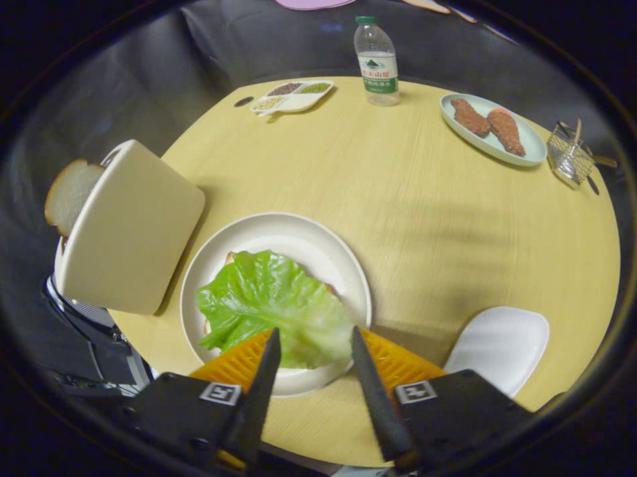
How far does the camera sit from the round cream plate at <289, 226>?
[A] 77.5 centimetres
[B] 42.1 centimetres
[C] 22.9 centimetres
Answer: [C]
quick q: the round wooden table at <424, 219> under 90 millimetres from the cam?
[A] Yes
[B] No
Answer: [B]
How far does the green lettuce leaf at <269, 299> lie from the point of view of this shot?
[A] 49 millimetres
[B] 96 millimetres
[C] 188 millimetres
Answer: [C]
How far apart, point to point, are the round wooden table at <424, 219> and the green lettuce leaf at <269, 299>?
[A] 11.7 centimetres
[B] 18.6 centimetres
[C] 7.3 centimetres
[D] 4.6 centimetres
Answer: [B]
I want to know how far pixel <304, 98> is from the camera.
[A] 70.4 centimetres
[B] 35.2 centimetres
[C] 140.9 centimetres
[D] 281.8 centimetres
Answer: [B]
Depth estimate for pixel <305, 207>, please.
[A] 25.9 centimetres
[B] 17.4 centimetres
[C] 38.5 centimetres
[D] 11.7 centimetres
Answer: [A]
